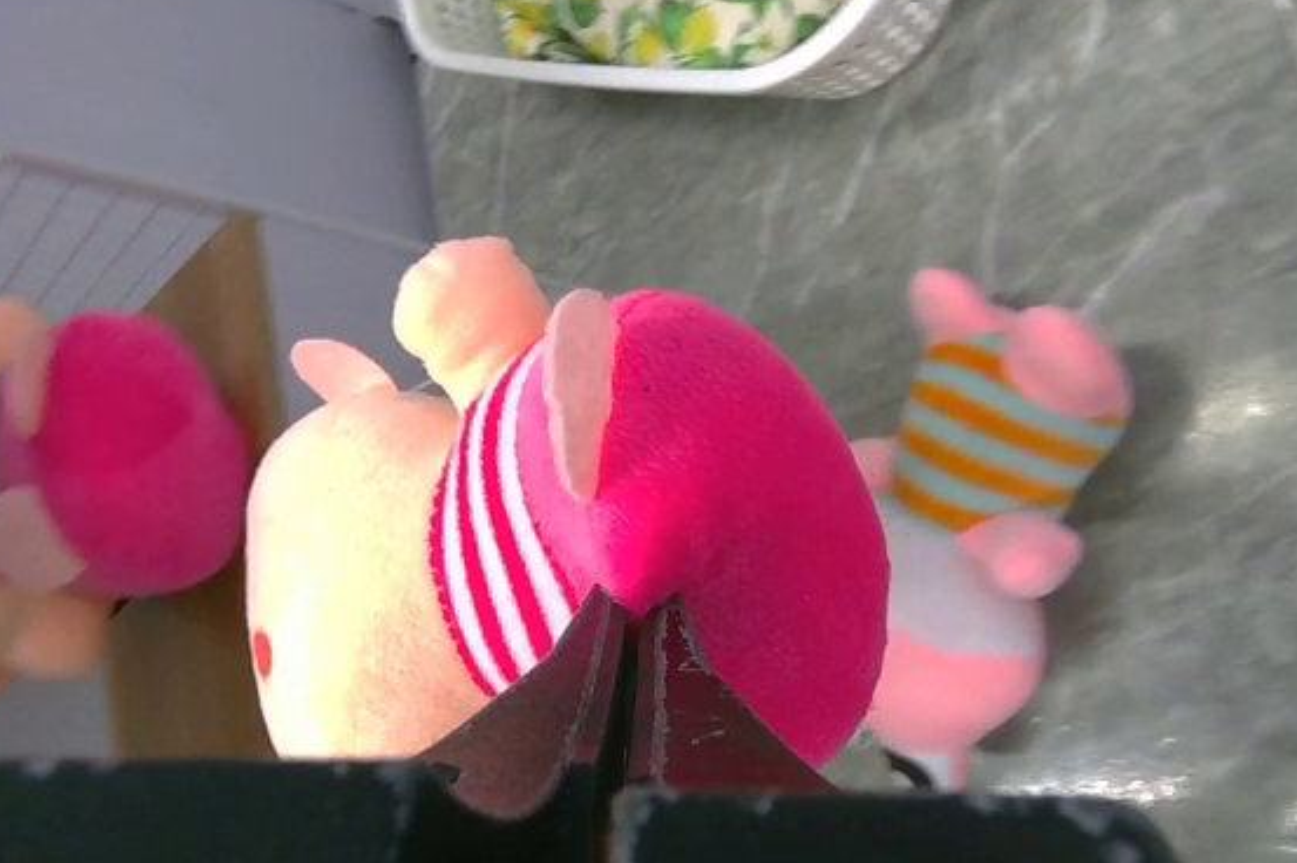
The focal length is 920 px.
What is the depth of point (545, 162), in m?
0.59
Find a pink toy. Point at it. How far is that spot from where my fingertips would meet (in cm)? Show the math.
Where the fingertips would meet: pixel (645, 610), depth: about 14.9 cm
Pink toy: pixel (92, 470), depth: about 26.7 cm
Forward = object depth - fingertip depth = 26.7 - 14.9 = 11.8 cm
Right of the fingertips: about -16.7 cm
Down from the fingertips: about -2.7 cm
Straight-line distance = sqrt(forward^2 + right^2 + down^2) = sqrt(11.8^2 + (-16.7)^2 + (-2.7)^2) = 20.6 cm
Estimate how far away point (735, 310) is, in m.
0.49
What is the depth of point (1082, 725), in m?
0.38
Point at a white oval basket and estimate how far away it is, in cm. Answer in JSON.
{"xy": [890, 19], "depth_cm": 37.7}
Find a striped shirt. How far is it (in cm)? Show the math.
Pixel: (979, 453)
Edge pixels: (913, 393), (1071, 498)
Size in pixels = sqrt((1071 - 913)^2 + (498 - 393)^2) = 190 px
Real size: about 7.2 cm
Depth = focal length * real size / size in pixels = 920 * 7.2 / 190 = 34.9 cm
